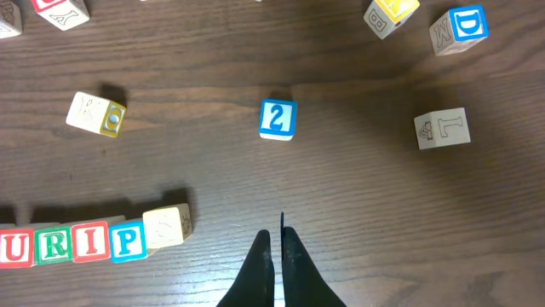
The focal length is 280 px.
The green cube located at 52,238 is approximately 0.028 meters in width.
The blue-edged cube located at 128,237 measures 0.029 meters across.
From where the picture was taken, the blue-edged cube located at 128,237 is about 0.222 meters away.
The z-distance from the camera to the yellow-faced cube located at 95,113 is 0.232 meters.
The distance between the camera and the green cube located at 52,238 comes out to 0.222 meters.
